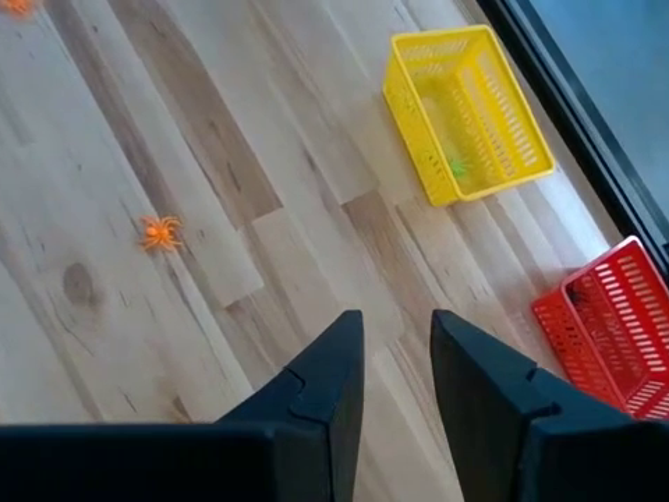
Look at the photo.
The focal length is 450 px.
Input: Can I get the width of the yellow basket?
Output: 116 millimeters.
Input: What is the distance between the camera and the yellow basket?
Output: 452 millimeters.
